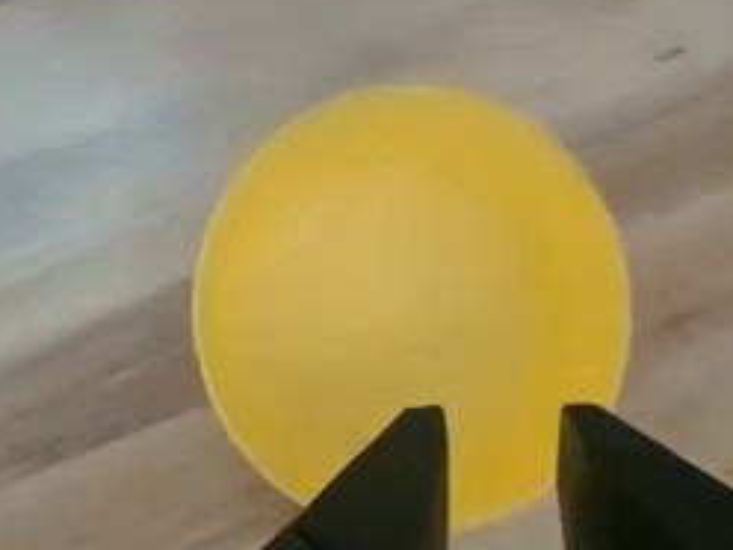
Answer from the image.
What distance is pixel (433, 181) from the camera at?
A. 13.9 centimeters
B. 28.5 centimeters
B

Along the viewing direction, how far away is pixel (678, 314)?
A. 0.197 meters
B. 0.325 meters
B

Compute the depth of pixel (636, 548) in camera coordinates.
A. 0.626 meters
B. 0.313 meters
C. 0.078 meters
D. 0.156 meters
C

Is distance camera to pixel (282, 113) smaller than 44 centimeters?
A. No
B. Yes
B

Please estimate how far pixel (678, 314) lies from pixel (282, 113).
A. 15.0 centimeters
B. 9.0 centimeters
A

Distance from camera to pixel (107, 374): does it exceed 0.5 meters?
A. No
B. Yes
A

